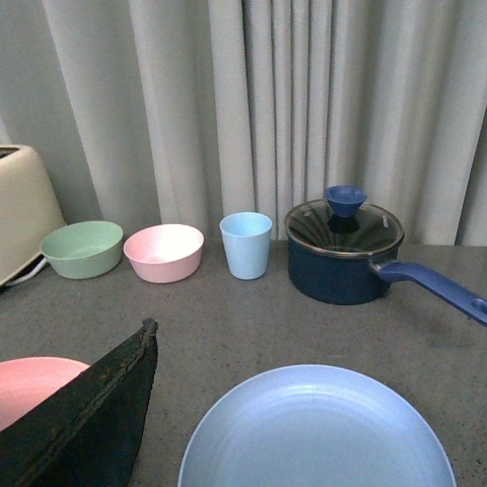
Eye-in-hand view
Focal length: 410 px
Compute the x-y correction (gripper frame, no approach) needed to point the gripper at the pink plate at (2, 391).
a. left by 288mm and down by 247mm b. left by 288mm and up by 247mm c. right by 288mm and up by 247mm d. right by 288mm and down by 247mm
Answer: a
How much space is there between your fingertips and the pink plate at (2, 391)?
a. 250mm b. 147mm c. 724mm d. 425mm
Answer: d
